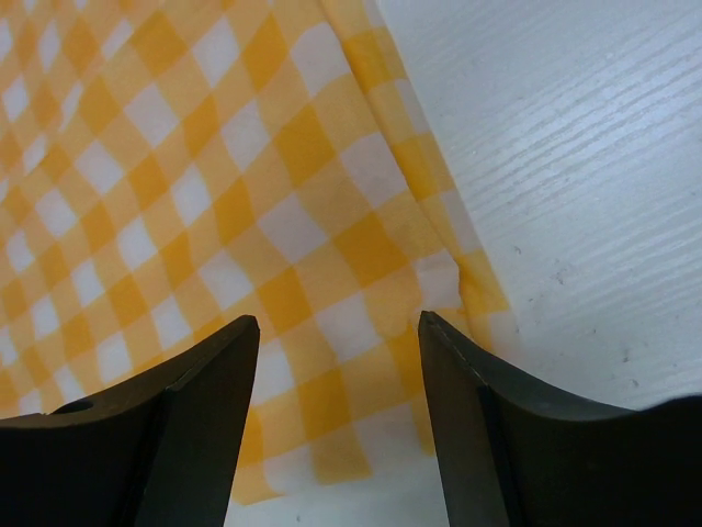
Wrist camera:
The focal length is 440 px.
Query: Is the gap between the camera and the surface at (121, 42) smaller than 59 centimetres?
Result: Yes.
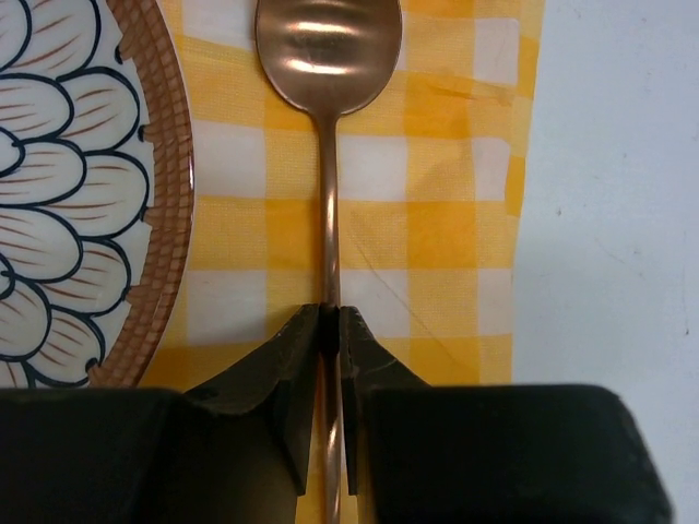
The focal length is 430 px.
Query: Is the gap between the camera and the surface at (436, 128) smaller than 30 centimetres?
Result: Yes.
